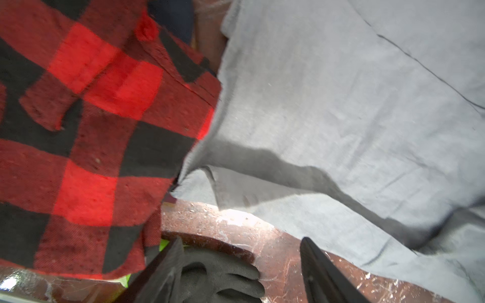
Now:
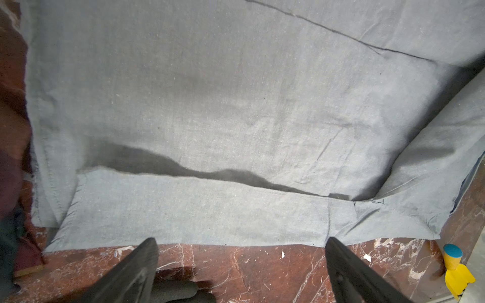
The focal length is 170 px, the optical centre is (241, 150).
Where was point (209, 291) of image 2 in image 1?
[258, 281]
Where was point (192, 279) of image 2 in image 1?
[253, 264]
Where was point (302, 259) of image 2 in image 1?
hidden
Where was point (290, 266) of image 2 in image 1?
hidden
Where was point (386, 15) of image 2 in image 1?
out of view
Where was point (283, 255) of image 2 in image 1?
hidden
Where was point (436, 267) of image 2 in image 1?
out of view
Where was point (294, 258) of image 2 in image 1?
hidden
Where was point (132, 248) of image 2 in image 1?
[230, 220]
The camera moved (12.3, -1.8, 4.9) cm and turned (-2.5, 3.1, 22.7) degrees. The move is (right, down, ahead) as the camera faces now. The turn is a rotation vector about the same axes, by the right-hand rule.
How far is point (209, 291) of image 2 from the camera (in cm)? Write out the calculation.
Same point in image 1: (258, 281)
Lens distortion: small, but non-square pixels can throw off triangulation
Depth by eye ≈ 22.7 cm
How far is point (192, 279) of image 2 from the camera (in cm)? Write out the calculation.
Same point in image 1: (253, 264)
Lens distortion: small, but non-square pixels can throw off triangulation
Depth by eye ≈ 21.5 cm
